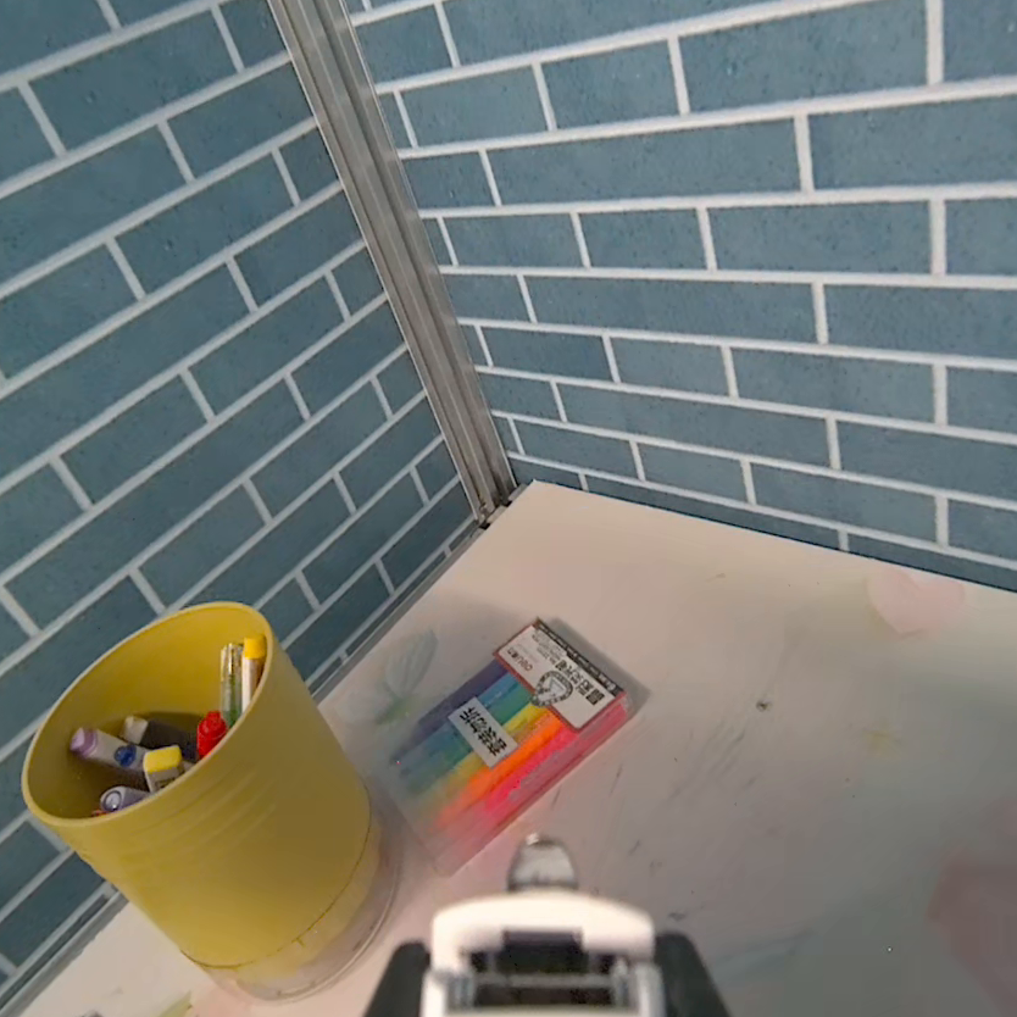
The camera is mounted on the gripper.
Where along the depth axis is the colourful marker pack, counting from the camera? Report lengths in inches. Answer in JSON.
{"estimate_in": 20.0}
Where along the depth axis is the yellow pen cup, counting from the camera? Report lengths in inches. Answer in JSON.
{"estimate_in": 14.2}
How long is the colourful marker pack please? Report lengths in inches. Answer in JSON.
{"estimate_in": 5.6}
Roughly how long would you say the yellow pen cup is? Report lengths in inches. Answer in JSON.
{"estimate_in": 7.4}
